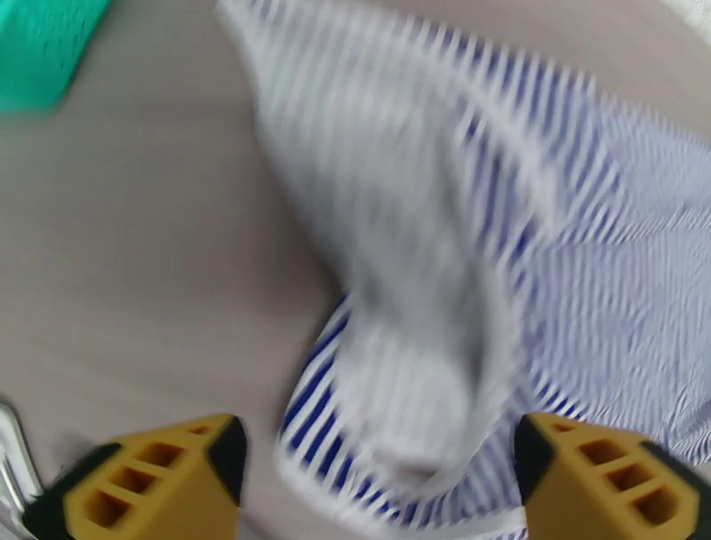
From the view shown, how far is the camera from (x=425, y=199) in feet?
0.59

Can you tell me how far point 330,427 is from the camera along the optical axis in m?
0.17

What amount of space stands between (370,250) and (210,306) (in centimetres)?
8.0

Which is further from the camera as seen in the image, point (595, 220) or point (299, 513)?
point (595, 220)

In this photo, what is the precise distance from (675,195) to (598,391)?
0.18m

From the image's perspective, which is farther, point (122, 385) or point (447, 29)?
point (447, 29)

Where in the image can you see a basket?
(41, 44)

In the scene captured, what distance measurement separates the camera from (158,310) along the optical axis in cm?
15.6

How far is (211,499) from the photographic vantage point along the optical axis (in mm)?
69

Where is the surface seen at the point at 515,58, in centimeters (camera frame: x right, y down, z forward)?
(9.6, -13.2, 19.7)

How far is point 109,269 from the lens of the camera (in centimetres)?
15.2

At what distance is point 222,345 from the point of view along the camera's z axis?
16.2 centimetres

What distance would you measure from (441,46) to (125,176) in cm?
18.9

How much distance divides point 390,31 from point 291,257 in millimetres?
139

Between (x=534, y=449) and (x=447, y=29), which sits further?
(x=447, y=29)

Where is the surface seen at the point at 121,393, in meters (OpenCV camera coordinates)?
(-0.125, 0.066, 0.150)

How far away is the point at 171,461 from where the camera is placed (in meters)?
0.07

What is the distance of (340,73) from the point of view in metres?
0.18
